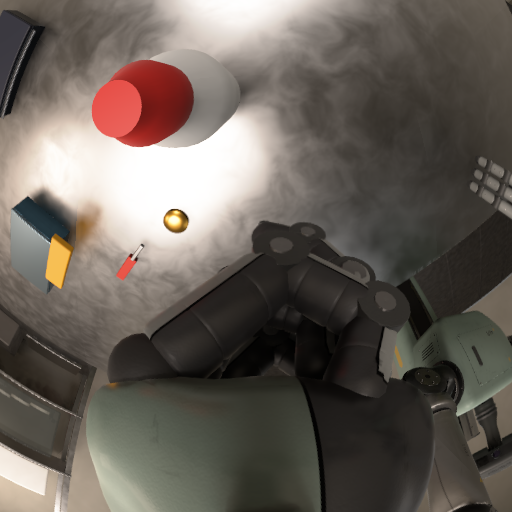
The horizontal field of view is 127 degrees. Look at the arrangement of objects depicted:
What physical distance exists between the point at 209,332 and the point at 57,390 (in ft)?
9.398

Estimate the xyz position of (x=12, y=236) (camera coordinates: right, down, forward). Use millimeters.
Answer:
(-535, -43, 300)

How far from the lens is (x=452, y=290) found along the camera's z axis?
68.68 inches

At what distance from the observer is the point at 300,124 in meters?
0.270

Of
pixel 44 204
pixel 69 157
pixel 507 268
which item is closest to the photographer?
pixel 69 157

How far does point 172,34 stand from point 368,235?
0.447m

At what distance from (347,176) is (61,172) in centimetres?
48.9

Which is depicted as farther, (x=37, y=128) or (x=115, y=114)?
(x=37, y=128)

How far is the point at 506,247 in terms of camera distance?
1.381 m

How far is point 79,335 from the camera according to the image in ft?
2.170

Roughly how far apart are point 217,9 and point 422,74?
0.972 ft

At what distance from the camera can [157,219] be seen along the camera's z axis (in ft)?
1.191

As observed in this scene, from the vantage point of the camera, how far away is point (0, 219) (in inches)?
12.96

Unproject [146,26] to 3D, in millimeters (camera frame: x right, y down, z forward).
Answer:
(-143, -299, 166)

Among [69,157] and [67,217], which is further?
[67,217]

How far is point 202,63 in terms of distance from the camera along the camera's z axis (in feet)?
0.378

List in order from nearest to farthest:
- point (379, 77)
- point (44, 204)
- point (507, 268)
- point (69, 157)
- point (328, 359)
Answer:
1. point (328, 359)
2. point (379, 77)
3. point (69, 157)
4. point (44, 204)
5. point (507, 268)

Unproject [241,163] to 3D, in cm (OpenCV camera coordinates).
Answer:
(-2.1, -13.1, 30.7)

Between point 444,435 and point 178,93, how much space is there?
1.685ft

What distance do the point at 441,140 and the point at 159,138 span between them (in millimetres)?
412

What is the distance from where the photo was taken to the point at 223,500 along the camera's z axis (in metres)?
0.017

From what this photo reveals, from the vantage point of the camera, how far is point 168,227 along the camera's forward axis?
1.181ft

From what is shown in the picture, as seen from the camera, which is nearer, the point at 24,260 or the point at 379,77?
the point at 379,77
